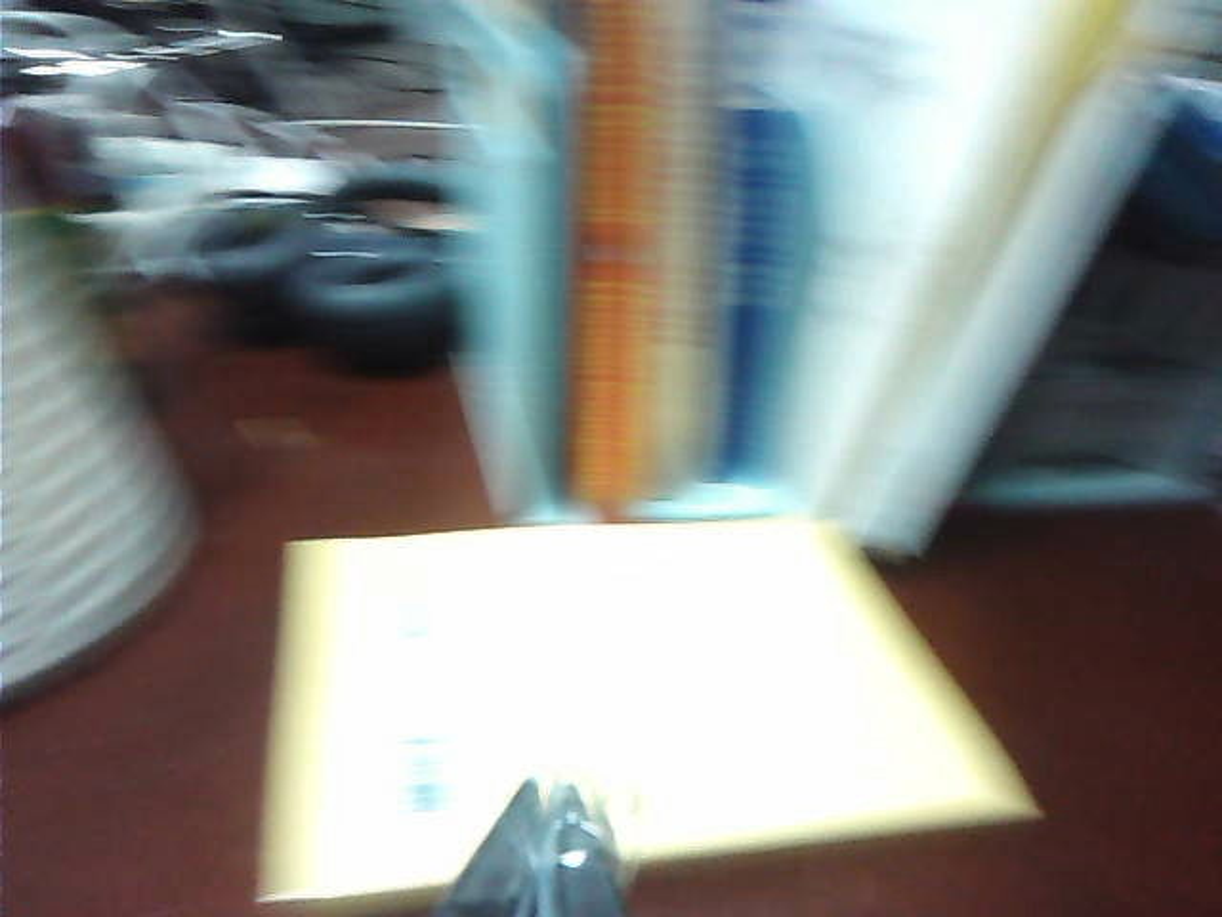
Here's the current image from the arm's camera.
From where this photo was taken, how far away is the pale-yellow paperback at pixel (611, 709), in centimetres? The camera is 25.5 cm from the pale-yellow paperback at pixel (611, 709).
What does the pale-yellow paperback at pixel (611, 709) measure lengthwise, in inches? around 8.2 in
